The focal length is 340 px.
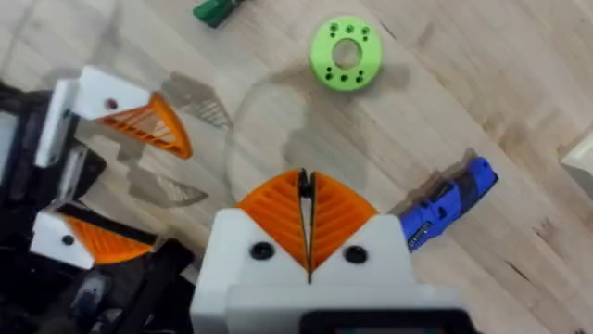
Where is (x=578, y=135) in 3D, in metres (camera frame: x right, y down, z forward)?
(0.384, -0.035, 0.468)

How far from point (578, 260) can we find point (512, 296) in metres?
0.111

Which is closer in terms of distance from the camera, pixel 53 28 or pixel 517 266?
pixel 53 28

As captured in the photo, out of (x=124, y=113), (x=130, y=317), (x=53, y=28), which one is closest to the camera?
(x=124, y=113)

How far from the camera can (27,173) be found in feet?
0.872

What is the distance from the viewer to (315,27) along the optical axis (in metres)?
0.423

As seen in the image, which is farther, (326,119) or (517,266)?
(517,266)

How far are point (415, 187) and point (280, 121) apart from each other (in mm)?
212

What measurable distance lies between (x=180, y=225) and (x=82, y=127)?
182mm

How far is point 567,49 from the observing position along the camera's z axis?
1.441 feet

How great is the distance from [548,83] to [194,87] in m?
0.465

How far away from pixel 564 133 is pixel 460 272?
0.802 feet

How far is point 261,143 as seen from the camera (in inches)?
18.00

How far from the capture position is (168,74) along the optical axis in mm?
432

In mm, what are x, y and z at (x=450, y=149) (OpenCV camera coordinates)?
(206, -16, 467)

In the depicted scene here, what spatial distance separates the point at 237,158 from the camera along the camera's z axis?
1.512 feet

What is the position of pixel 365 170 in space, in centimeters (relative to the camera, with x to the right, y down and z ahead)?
(9.0, 1.2, 47.1)

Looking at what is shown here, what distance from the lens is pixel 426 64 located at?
17.25 inches

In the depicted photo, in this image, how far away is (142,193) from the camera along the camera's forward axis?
46.9cm

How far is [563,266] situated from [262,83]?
20.77 inches

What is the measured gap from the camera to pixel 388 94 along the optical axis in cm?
44.6

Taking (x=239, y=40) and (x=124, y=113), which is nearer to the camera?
(x=124, y=113)

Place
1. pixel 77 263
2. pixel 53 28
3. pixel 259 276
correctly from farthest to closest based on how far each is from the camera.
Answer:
pixel 53 28 → pixel 77 263 → pixel 259 276
